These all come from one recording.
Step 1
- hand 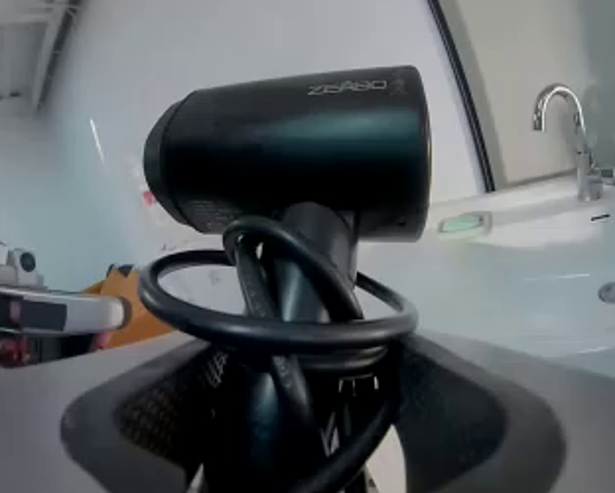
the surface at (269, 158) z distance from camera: 0.10 metres
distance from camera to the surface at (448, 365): 0.08 metres
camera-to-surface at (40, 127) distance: 2.47 metres
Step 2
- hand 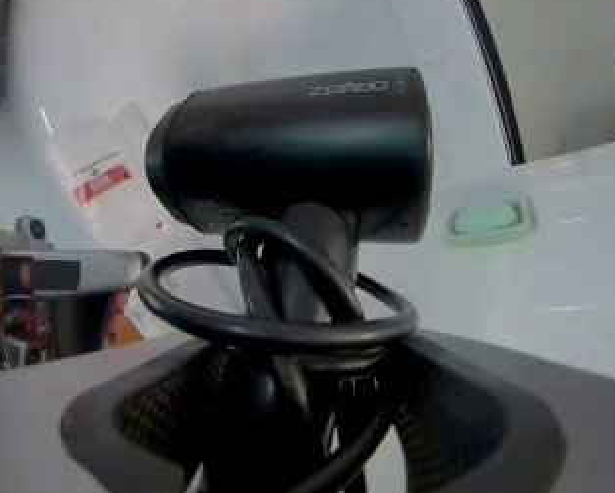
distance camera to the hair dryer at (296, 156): 0.10 metres
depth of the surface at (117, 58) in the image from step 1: 1.27 metres
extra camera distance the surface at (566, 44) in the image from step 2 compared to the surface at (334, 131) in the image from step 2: 0.23 metres
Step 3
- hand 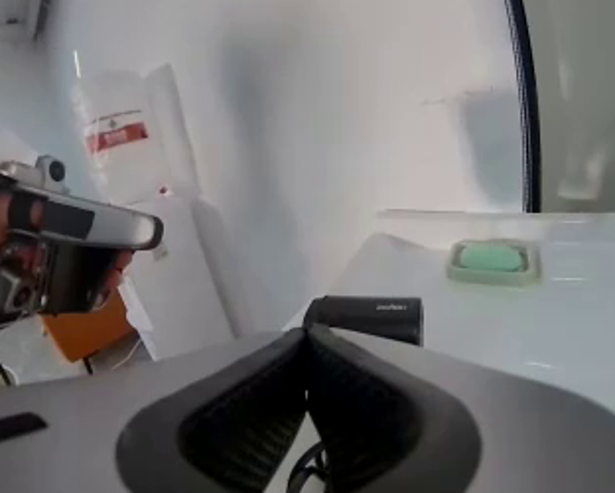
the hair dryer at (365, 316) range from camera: 0.29 metres
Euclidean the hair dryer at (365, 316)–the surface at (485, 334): 0.16 metres
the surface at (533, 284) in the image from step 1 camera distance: 0.45 metres
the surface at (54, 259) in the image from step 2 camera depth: 0.17 metres
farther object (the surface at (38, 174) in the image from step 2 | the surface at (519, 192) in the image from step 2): the surface at (38, 174) in the image from step 2
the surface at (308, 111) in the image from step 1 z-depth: 0.10 metres
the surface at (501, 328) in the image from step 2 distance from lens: 0.30 metres
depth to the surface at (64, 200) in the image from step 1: 2.72 metres
